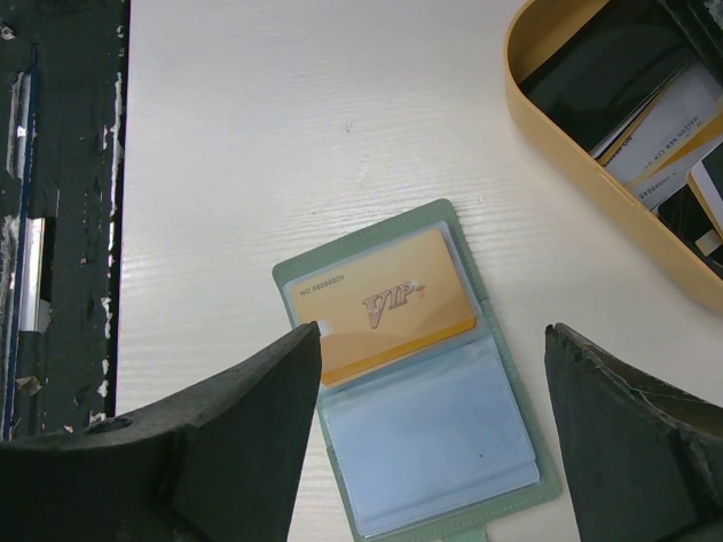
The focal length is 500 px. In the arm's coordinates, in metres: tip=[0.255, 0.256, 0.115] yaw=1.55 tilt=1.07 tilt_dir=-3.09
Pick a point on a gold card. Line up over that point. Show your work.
Gold card: pixel (386, 303)
Going straight down, the gripper lands at: (456, 346)
Offset right in the picture ≈ -0.035 m
Offset up in the picture ≈ 0.022 m
Picture right, in the arm's axes = (cos(yaw), sin(yaw)) = (cos(1.55), sin(1.55)) = (0.021, 1.000)
Picture up, in the arm's axes = (-sin(yaw), cos(yaw)) = (-1.000, 0.021)
Move = offset right × picture right + offset up × picture up = -0.035 × (0.021, 1.000) + 0.022 × (-1.000, 0.021) = (-0.023, -0.035) m
New position = tip + move = (0.255, 0.256) + (-0.023, -0.035) = (0.232, 0.221) m
Length of the move = √((-0.023)² + (-0.035)²) = 0.042 m
Lined up before the move (within 0.02 m)? 0.042 ≥ 0.02, so no
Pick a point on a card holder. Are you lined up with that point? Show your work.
Card holder: pixel (437, 447)
Going straight down, the gripper lands at: (456, 346)
Offset right in the picture ≈ -0.010 m
Offset up in the picture ≈ -0.048 m
Picture right, in the arm's axes = (cos(yaw), sin(yaw)) = (cos(1.55), sin(1.55)) = (0.021, 1.000)
Picture up, in the arm's axes = (-sin(yaw), cos(yaw)) = (-1.000, 0.021)
Move = offset right × picture right + offset up × picture up = -0.010 × (0.021, 1.000) + (-0.048) × (-1.000, 0.021) = (0.048, -0.011) m
New position = tip + move = (0.255, 0.256) + (0.048, -0.011) = (0.303, 0.245) m
Length of the move = √(0.048² + (-0.011)²) = 0.049 m
Lined up (within 0.02 m)? 0.049 ≥ 0.02, so no
